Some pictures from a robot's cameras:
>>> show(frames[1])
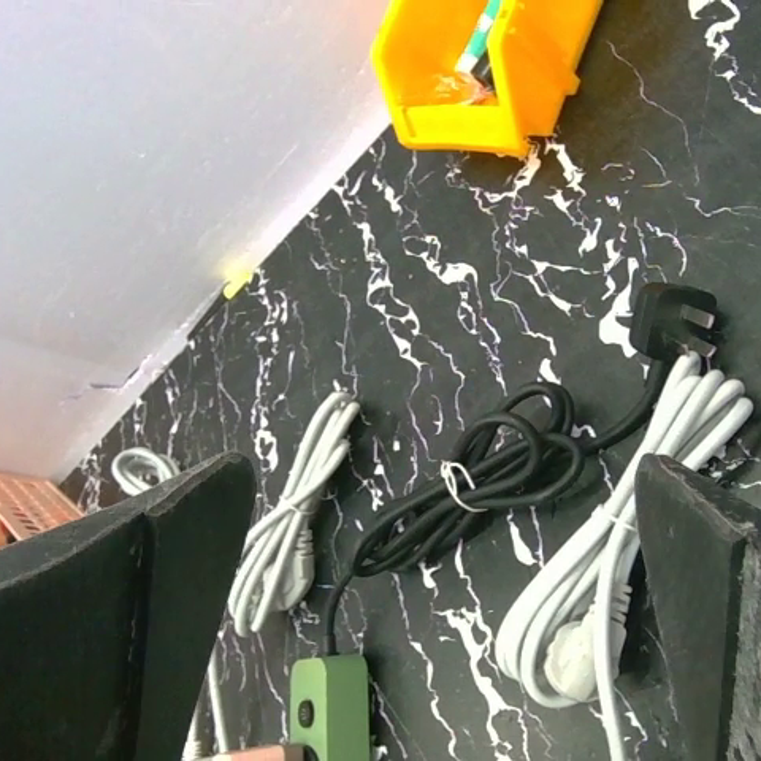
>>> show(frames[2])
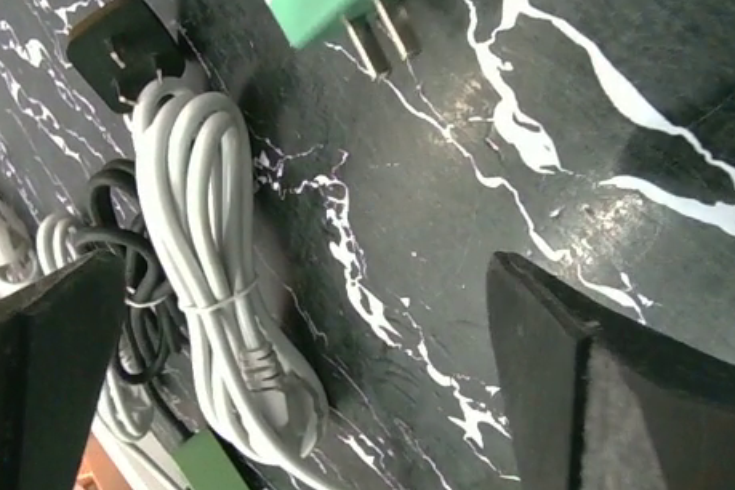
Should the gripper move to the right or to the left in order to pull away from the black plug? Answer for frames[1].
left

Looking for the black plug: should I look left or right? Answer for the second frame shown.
left

